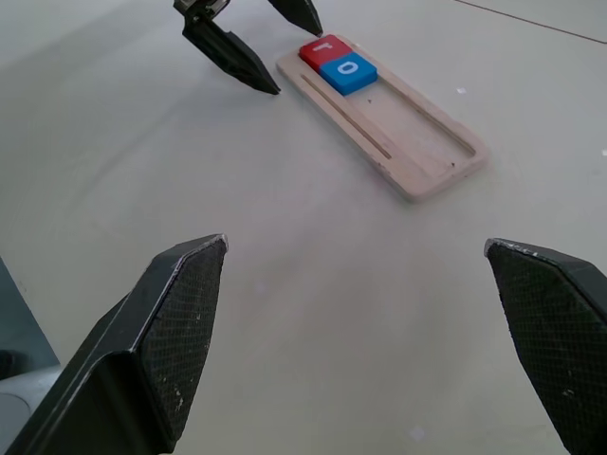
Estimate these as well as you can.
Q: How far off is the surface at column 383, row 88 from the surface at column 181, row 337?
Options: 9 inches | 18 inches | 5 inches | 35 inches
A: 9 inches
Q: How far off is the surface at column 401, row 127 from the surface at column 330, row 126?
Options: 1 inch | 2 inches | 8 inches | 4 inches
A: 2 inches
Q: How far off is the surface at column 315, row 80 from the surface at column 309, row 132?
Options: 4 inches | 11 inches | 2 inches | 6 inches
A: 2 inches
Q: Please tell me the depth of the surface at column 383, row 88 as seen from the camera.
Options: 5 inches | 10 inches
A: 10 inches
